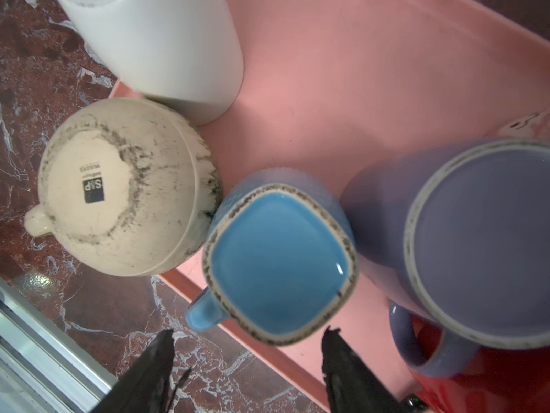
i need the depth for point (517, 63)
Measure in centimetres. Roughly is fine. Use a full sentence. The estimated depth of point (517, 63) from the camera is 18 centimetres.
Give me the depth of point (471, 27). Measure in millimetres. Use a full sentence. Relative to the camera, point (471, 27) sits at a depth of 175 millimetres.
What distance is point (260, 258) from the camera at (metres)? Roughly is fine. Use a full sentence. Relative to the camera, point (260, 258) sits at a depth of 0.08 metres.
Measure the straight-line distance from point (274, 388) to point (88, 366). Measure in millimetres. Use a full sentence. The 3D distance between point (274, 388) and point (88, 366) comes to 176 millimetres.
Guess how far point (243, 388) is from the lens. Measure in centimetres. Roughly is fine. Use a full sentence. Point (243, 388) appears at a camera distance of 19 centimetres.
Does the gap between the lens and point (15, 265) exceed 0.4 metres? No.
